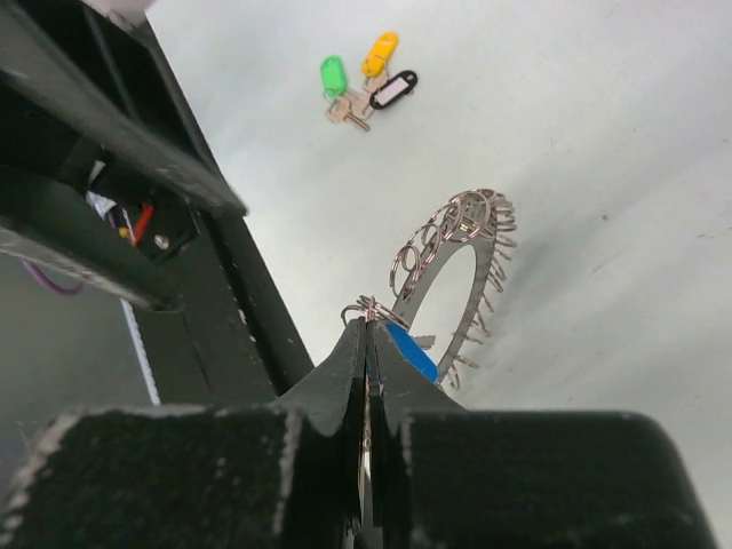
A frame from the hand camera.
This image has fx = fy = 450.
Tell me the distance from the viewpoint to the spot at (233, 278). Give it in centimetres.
~43.5 cm

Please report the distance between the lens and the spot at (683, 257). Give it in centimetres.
~28.8 cm

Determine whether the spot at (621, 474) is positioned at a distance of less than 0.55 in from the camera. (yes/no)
No

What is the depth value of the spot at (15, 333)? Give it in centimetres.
~54.8 cm

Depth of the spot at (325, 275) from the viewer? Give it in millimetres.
~391 mm

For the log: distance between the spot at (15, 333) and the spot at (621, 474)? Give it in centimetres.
~69.4 cm

